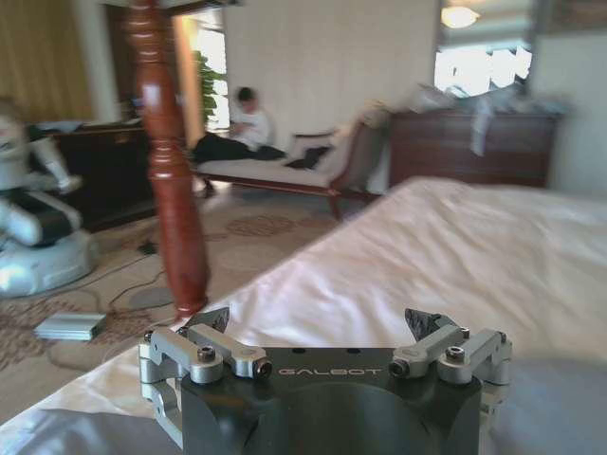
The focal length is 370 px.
Prompt: Which one is less deep in the scene, the surface at (212, 206) or the surface at (548, 25)?
A) the surface at (212, 206) B) the surface at (548, 25)
Response: B)

Prompt: If you measured straight from the surface at (212, 206) to the surface at (548, 25) with a ruler, what would you get?
A) 312 cm B) 531 cm C) 184 cm
Response: A)

Prompt: What's the range from the camera to the surface at (421, 107)?
A) 629 cm B) 291 cm
Response: B)

Prompt: Would you say the surface at (398, 283) or the surface at (241, 227) is farther from the camera?
A) the surface at (398, 283) B) the surface at (241, 227)
Response: B)

